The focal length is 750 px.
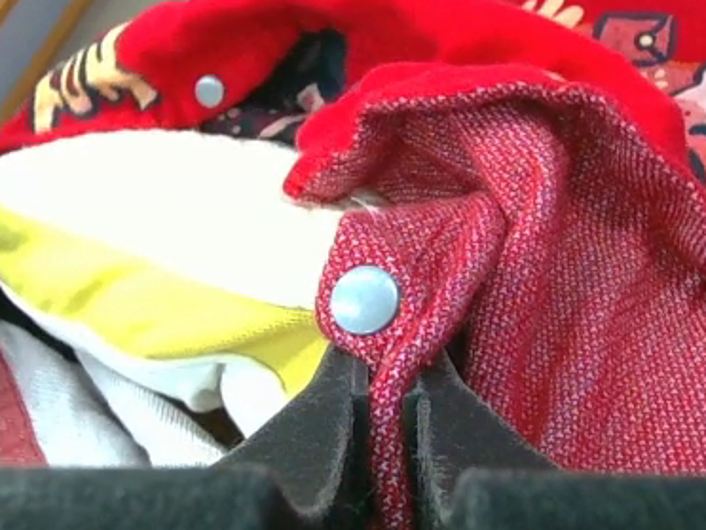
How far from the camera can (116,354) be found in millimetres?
208

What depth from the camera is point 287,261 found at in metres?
0.173

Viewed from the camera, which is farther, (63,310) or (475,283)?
(63,310)

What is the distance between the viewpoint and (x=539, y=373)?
13.4 cm

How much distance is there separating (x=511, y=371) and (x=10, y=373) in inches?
10.60

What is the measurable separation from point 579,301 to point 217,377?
97 mm

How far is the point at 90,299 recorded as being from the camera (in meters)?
0.218

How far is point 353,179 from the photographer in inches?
6.42

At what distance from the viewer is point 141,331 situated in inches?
7.84

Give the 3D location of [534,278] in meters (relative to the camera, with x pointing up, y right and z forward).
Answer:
(-0.002, 0.032, 0.130)

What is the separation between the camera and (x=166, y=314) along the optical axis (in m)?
0.194

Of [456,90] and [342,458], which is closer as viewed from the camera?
[342,458]

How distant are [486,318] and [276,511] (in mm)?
93

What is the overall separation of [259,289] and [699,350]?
0.095 m

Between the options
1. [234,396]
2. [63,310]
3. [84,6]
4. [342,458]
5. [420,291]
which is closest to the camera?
[342,458]

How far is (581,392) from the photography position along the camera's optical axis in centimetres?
13.5

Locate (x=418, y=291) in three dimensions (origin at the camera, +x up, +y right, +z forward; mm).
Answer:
(-4, 11, 121)

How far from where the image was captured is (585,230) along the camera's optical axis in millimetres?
144

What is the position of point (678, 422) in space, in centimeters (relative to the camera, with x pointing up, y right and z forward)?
(-2.9, 5.9, 13.3)

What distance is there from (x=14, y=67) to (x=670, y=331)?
769 millimetres

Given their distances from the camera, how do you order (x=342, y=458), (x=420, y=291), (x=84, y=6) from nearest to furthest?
1. (x=342, y=458)
2. (x=420, y=291)
3. (x=84, y=6)

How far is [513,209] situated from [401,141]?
0.099 ft

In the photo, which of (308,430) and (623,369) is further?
(623,369)
